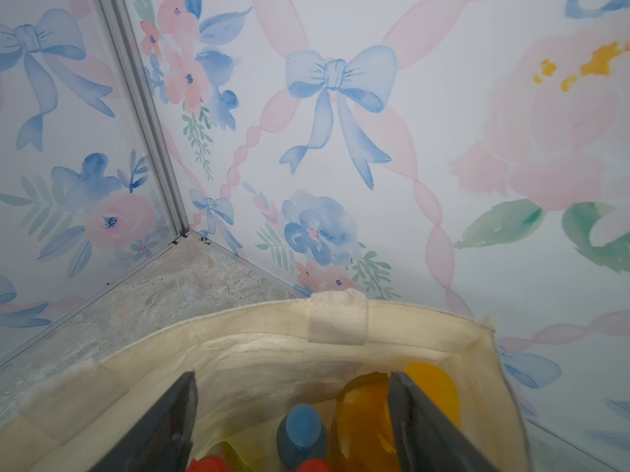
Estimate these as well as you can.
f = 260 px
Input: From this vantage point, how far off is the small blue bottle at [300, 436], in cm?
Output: It's roughly 23.2 centimetres from the lens.
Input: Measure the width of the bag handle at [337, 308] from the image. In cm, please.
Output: Just about 3.9 centimetres.
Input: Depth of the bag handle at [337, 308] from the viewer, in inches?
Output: About 6.9 inches.
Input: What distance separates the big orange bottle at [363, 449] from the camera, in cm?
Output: That's 21.1 centimetres.
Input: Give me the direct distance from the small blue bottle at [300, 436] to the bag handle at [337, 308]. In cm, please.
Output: Just about 13.4 centimetres.
